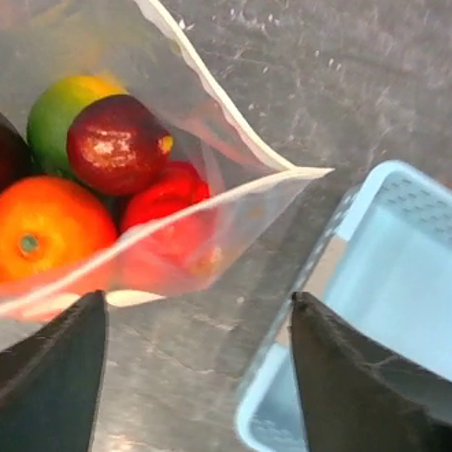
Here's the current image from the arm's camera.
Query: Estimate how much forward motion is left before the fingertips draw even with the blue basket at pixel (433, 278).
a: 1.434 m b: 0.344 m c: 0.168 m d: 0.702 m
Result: c
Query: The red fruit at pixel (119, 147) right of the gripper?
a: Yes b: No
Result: b
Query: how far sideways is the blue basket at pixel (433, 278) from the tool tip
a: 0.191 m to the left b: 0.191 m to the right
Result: b
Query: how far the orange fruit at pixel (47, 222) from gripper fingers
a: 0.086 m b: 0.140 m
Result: b
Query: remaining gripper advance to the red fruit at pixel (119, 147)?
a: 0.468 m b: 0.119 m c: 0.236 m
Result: b
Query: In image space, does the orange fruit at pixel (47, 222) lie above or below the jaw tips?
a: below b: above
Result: b
